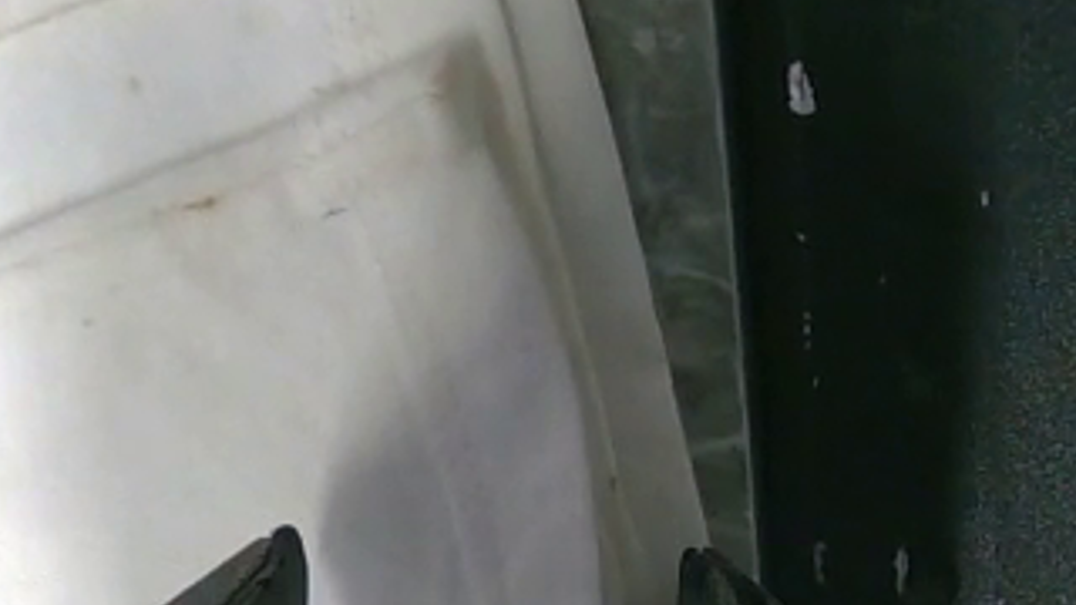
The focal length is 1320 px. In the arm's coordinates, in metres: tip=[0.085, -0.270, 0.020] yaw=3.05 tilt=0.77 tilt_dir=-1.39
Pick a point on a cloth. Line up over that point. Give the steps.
Cloth: pixel (42, 149)
Spot straight below the gripper: (514, 552)
Error right in the picture ≈ -0.062 m
Error up in the picture ≈ 0.049 m
Picture right, in the arm's axes = (cos(yaw), sin(yaw)) = (cos(3.05), sin(3.05)) = (-0.996, 0.091)
Picture up, in the arm's axes = (-sin(yaw), cos(yaw)) = (-0.091, -0.996)
Move = error right * picture right + error up * picture up = -0.062 * (-0.996, 0.091) + 0.049 * (-0.091, -0.996) = (0.057, -0.054) m
Goal = tip + move = (0.085, -0.270) + (0.057, -0.054) = (0.142, -0.324) m
Distance to move = sqrt(0.057^2 + (-0.054)^2) = 0.079 m
Lined up to begin with (within 0.02 m)? 0.079 >= 0.02, so no
